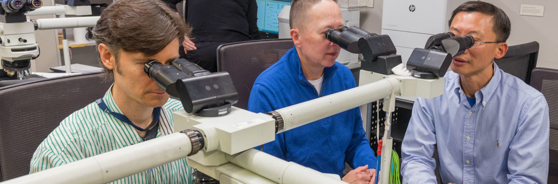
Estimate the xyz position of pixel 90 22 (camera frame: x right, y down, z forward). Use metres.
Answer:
(-0.95, -0.35, 2.27)

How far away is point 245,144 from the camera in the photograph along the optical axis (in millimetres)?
622

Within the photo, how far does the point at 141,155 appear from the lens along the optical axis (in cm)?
54

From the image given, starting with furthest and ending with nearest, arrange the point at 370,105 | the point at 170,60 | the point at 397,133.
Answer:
the point at 397,133
the point at 370,105
the point at 170,60

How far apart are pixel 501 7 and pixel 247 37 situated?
1.87 m

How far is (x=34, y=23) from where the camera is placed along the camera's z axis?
2275 mm

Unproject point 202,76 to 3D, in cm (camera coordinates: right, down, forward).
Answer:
(-12, -2, 68)

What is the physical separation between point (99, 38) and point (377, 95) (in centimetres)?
65

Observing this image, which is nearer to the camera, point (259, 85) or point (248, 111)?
point (248, 111)

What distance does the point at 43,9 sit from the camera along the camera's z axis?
259 centimetres

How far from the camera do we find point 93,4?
8.90 feet

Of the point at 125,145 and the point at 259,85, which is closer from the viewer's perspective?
the point at 125,145

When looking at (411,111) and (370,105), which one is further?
(411,111)

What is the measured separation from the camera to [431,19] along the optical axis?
2918mm

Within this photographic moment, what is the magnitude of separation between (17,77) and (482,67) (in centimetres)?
233

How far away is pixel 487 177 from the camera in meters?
1.48

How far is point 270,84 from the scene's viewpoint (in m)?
1.52

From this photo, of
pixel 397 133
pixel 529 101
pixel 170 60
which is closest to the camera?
pixel 170 60

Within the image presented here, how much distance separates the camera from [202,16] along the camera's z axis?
2.81 meters

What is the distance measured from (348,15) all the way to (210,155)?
2961 mm

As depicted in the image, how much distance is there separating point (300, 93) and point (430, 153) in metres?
0.49

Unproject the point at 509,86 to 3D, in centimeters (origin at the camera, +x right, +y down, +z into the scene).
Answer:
(76, -2, 148)

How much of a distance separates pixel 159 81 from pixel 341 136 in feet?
3.16
